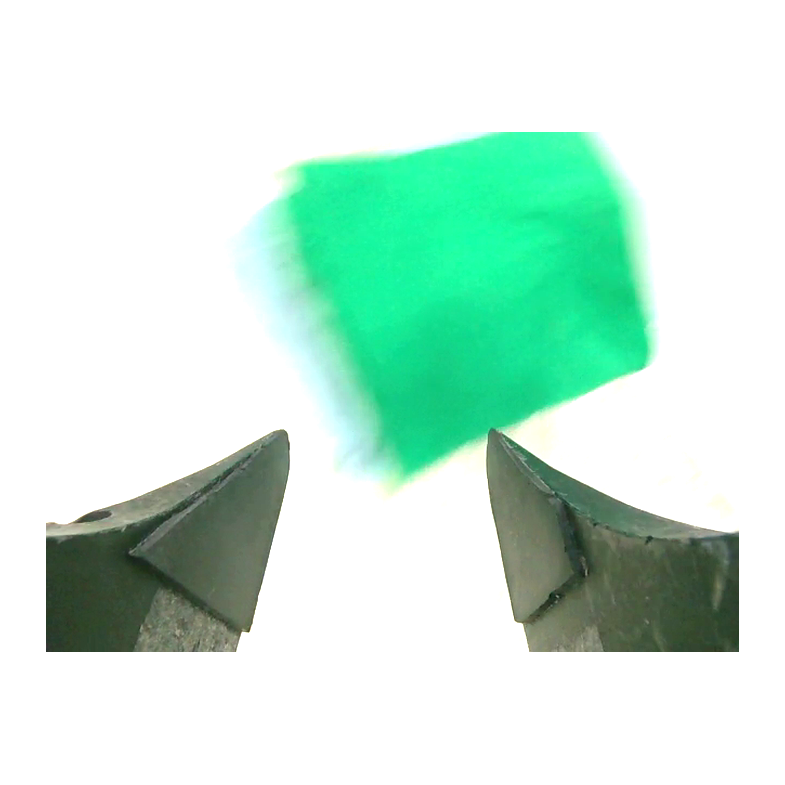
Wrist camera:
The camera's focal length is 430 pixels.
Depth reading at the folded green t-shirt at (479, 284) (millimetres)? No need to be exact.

308 mm

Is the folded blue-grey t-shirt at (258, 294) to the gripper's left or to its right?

left

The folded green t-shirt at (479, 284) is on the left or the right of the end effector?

right

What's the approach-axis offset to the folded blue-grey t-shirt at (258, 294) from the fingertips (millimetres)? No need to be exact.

164 mm

